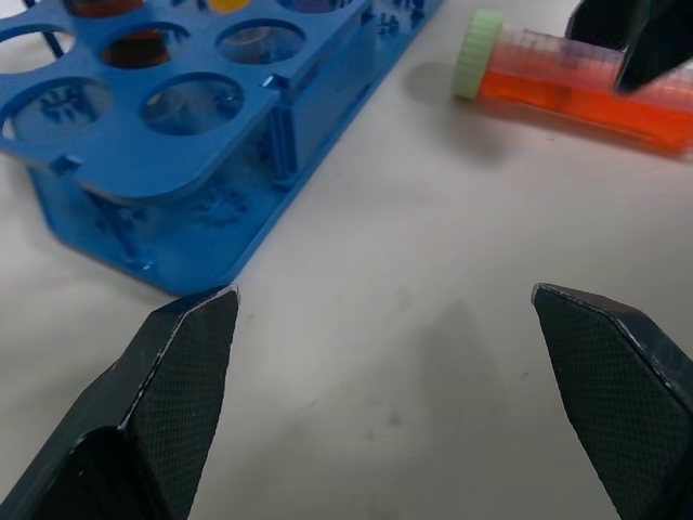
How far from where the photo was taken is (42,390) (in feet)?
0.367

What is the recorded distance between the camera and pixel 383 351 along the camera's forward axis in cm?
12.1

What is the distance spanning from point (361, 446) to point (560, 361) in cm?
5.1

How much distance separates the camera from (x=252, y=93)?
0.117 m

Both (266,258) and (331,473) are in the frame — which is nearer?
(331,473)

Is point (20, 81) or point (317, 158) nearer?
point (20, 81)

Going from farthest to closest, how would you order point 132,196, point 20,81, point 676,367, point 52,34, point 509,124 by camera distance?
1. point 509,124
2. point 52,34
3. point 20,81
4. point 132,196
5. point 676,367

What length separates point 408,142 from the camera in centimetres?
17.3

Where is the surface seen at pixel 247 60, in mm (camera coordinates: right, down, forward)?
(-32, -65, 138)

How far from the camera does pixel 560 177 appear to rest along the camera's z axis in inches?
6.39

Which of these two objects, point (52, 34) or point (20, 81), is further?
point (52, 34)

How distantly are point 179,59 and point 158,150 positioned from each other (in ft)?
0.135

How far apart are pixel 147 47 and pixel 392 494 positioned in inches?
6.14

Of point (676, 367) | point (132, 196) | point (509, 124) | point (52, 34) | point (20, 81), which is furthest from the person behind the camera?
point (509, 124)

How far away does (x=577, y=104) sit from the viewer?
0.172 metres

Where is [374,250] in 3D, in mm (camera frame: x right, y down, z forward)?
(9, -4, 141)

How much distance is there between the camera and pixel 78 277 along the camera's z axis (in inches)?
5.19

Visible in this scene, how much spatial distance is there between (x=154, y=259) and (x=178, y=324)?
71mm

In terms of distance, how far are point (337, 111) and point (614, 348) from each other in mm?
125

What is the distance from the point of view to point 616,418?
0.070 metres

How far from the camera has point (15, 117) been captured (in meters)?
0.124

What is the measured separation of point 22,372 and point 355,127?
14.0 cm

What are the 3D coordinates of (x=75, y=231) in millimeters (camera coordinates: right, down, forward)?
(-88, -10, 138)
